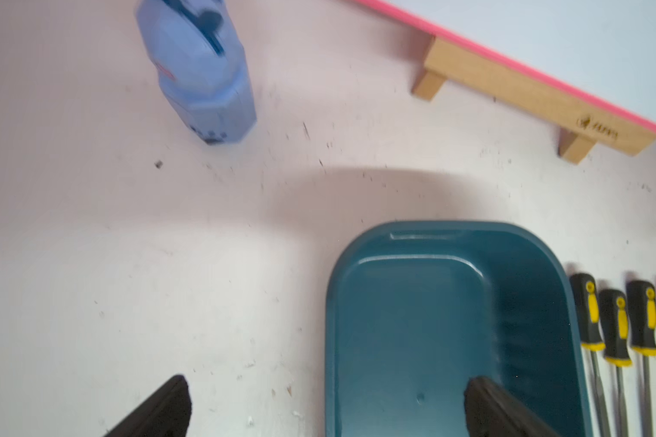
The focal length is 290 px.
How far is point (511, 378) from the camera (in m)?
0.229
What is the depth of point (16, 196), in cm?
21.5
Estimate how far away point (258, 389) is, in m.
0.214
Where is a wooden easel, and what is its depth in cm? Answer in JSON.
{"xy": [588, 124], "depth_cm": 22.4}
